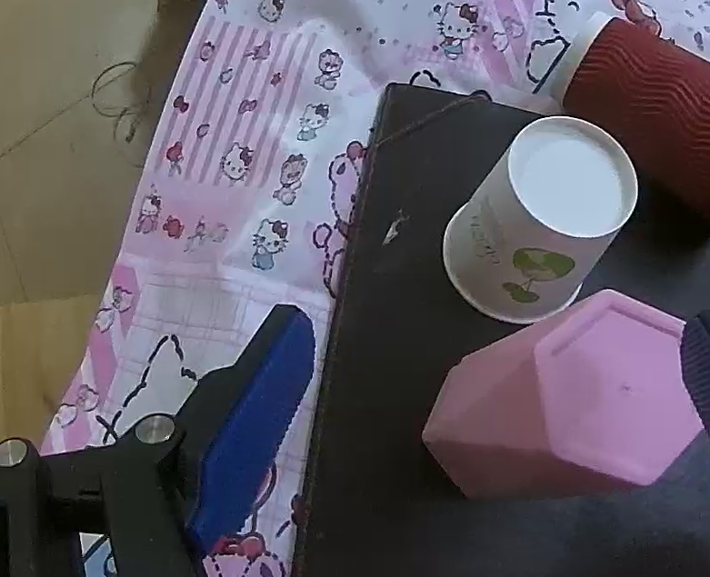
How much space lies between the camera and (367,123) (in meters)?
0.29

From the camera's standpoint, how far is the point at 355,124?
0.936 ft

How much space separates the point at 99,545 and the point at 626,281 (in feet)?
0.94

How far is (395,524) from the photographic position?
8.87 inches

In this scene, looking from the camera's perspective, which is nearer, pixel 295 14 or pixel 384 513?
pixel 384 513

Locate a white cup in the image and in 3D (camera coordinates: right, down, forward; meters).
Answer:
(538, 215), at (0.063, -0.024, 0.183)

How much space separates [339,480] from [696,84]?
0.816 feet

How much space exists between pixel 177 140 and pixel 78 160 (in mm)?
663

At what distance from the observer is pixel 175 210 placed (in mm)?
288

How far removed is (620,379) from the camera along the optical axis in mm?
126

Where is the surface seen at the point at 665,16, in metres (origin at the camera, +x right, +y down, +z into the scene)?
(0.220, -0.193, 0.324)

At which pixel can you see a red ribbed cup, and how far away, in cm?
(684,122), 22.6 cm

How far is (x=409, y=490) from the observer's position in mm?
231

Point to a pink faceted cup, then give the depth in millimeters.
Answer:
(570, 407), 124 millimeters

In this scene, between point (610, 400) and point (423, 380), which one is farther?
point (423, 380)

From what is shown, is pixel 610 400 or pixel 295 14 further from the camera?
pixel 295 14

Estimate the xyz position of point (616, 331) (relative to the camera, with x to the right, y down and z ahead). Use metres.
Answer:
(0.065, 0.013, 0.131)

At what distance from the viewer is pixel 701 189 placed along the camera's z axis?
0.24 meters

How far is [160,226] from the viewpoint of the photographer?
28.7 centimetres

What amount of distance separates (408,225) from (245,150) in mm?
98
